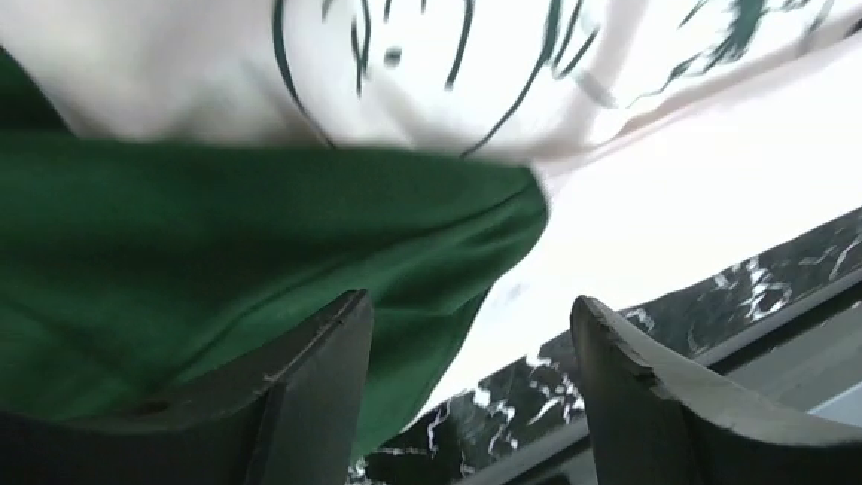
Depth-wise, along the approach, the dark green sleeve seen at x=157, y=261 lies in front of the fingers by 1.3cm.
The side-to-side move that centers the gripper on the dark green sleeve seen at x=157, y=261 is 8.5cm to the left.
